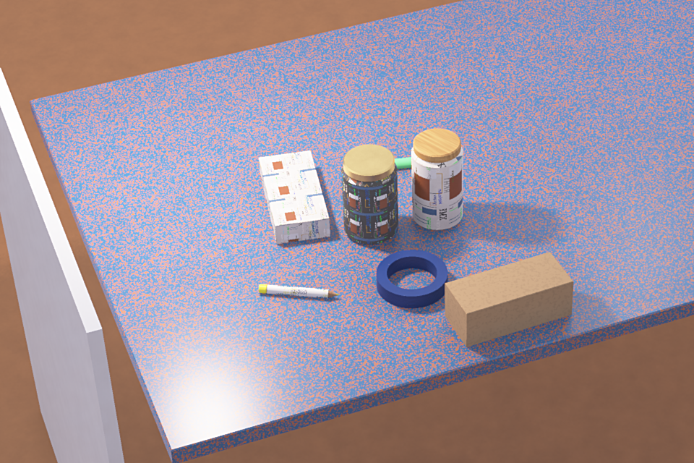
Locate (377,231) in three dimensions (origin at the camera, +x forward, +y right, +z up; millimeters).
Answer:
(2746, 47, 1)

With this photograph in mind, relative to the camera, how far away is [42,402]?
3450 millimetres

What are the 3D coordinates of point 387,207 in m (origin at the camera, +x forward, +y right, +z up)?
(2.725, 0.061, 0.037)

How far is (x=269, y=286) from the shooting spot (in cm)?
268.1

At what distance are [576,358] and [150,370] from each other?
4.266 ft

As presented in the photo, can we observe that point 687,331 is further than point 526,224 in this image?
Yes

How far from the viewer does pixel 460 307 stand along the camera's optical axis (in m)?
2.558

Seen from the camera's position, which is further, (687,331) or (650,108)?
(687,331)

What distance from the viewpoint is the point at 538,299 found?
2.579 meters

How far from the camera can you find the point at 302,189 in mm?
2821

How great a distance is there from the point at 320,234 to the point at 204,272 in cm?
19.2

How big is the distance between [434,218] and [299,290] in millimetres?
252

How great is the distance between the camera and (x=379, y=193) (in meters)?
2.701

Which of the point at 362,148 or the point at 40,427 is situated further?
the point at 40,427

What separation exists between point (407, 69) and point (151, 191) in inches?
21.14

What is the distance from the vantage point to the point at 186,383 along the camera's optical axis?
2.542 m

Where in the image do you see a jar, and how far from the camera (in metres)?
(437, 179), 2.718 metres

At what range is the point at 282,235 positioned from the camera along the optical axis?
276.8cm

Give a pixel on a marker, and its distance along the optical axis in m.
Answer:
(296, 291), 2.672 m
